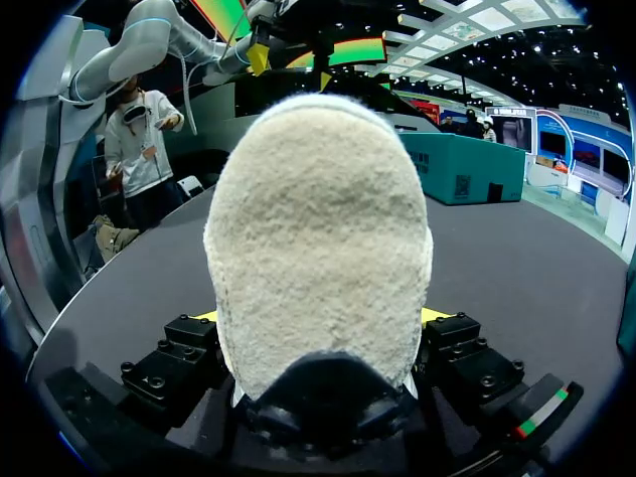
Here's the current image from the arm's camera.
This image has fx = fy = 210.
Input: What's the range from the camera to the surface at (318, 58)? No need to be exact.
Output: 24 centimetres
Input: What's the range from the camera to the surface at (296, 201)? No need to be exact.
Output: 5 centimetres
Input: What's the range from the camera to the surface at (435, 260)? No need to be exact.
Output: 20 centimetres
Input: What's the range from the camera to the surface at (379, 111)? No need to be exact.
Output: 223 centimetres
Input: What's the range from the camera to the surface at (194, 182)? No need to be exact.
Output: 173 centimetres
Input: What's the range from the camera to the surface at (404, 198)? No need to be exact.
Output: 5 centimetres
